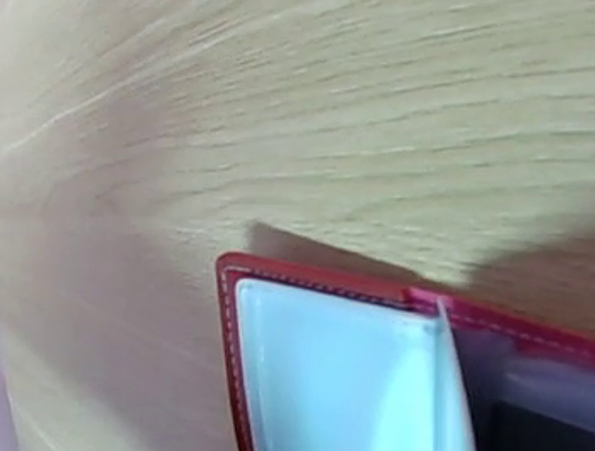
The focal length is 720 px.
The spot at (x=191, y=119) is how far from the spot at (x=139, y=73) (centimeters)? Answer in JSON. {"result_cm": 4.5}
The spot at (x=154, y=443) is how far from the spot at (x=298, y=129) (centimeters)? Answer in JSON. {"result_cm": 14.9}
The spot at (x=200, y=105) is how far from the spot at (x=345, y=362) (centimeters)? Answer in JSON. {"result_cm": 8.7}
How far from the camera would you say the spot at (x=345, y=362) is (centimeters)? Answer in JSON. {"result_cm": 13.4}
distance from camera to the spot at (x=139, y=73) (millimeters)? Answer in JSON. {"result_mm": 224}
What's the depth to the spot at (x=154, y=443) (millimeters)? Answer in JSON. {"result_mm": 250}
